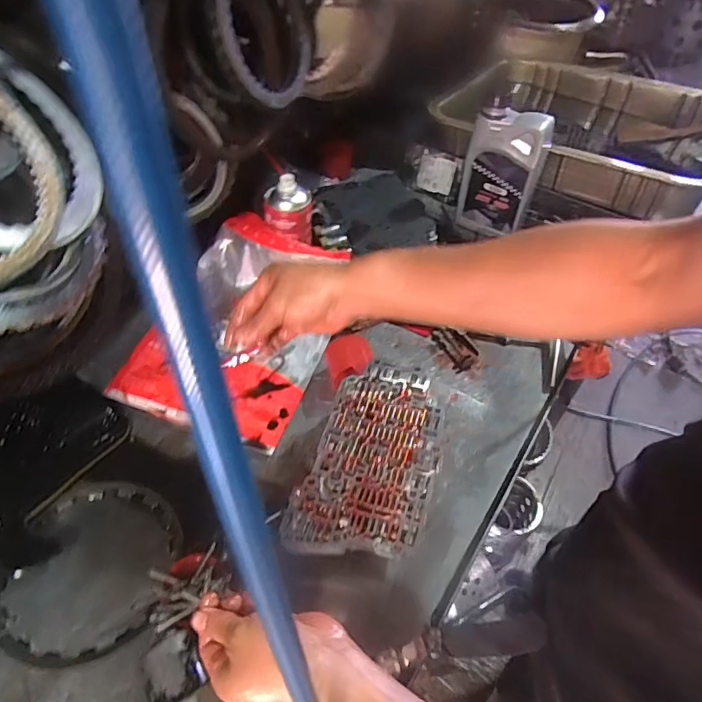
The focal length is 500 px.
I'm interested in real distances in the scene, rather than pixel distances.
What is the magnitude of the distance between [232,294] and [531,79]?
2.396 feet

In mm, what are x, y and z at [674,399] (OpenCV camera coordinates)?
(988, 148, 1543)

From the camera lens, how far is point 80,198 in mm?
404

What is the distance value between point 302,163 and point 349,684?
0.821 m

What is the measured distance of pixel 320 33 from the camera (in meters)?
0.687

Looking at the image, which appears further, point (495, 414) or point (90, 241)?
point (495, 414)

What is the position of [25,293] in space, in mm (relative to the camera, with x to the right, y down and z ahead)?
(-226, -40, 347)

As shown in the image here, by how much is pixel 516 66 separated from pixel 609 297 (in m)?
0.791

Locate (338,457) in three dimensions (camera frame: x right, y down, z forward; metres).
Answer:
(-0.015, 0.119, 0.557)

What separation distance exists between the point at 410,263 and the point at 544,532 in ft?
3.780

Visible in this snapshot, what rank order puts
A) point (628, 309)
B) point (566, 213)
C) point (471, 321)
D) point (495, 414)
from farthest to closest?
1. point (566, 213)
2. point (495, 414)
3. point (471, 321)
4. point (628, 309)

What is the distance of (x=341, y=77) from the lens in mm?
768

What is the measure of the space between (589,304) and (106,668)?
55.2cm

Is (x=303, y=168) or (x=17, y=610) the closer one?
(x=17, y=610)

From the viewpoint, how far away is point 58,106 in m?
0.408

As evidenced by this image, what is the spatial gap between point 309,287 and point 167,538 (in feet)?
1.122

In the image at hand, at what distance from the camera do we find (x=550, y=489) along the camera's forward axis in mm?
1419

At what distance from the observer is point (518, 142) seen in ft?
2.384

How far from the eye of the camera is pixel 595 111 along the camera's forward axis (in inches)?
39.19

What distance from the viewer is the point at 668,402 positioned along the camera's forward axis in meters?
1.550

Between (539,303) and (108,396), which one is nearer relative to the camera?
(539,303)

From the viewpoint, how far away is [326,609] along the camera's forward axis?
21.96 inches

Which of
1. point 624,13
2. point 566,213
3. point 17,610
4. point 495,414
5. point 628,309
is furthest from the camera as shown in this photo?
point 624,13
